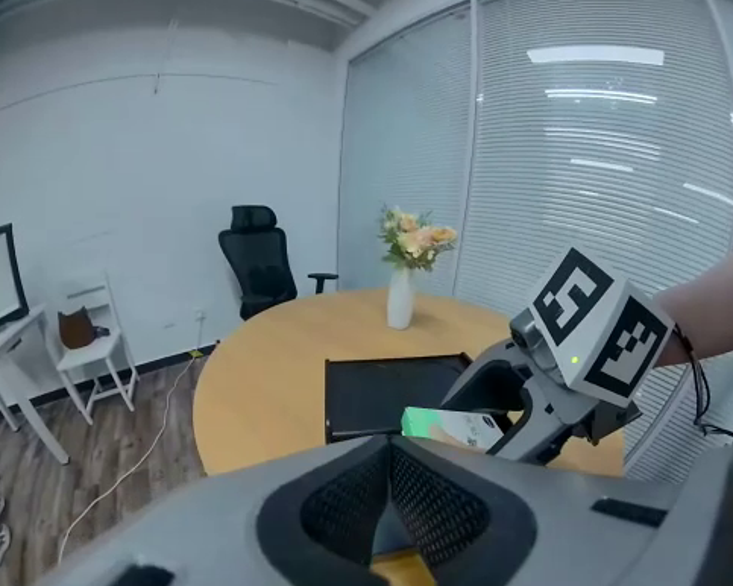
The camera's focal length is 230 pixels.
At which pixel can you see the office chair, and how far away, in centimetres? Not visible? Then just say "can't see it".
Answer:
251,249, 153.5 cm
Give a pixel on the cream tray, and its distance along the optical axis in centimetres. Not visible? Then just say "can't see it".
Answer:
can't see it
